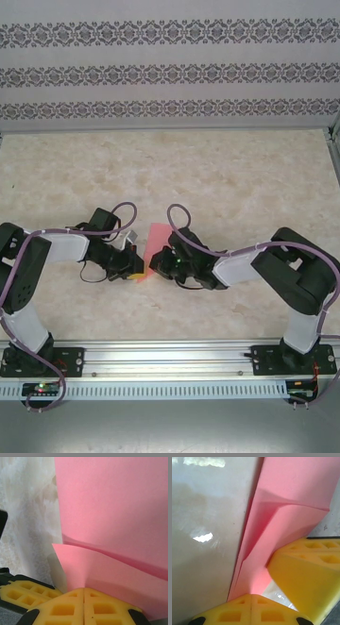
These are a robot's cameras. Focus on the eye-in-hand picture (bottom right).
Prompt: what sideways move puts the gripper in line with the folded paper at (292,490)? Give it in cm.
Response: The lateral shift required before the jaws line up with the folded paper at (292,490) is 2.1 cm to the right.

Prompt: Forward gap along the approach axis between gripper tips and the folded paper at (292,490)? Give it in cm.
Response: Only counting the approach direction, the folded paper at (292,490) is forward of the fingertip plane by 1.2 cm.

